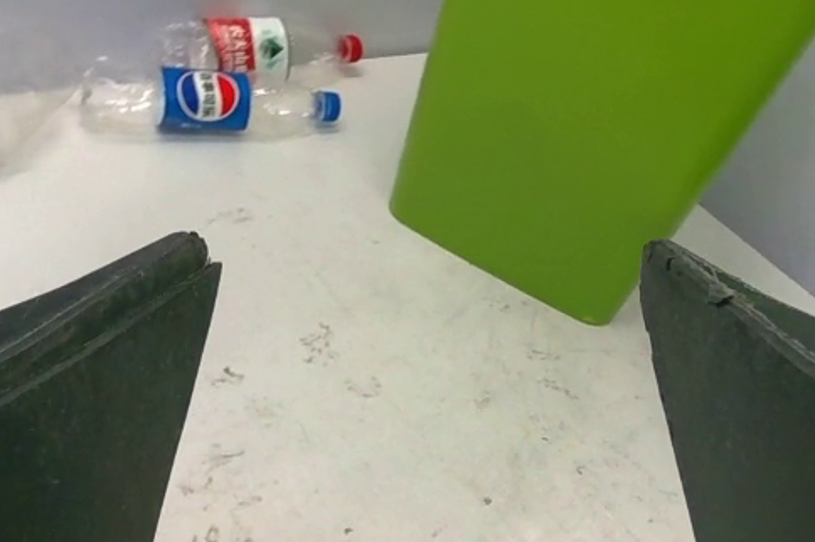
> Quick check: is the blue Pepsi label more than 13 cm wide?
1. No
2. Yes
1.
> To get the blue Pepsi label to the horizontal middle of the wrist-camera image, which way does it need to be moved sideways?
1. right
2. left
1.
